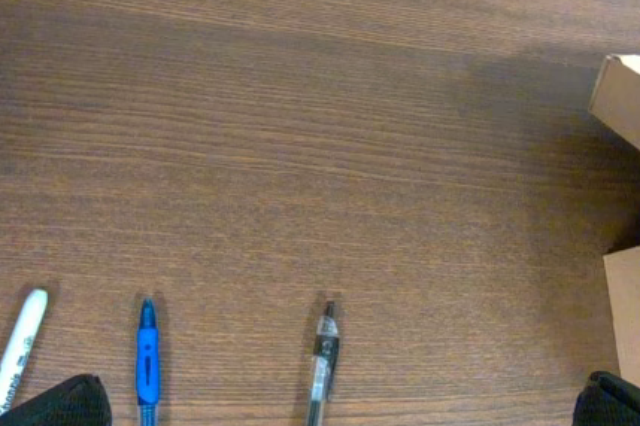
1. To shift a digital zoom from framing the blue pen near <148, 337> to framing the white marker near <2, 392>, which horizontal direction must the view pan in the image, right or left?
Left
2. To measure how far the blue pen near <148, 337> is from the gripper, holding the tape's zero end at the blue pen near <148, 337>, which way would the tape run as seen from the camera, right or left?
Right
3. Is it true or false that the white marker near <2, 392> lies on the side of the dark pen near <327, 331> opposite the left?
False
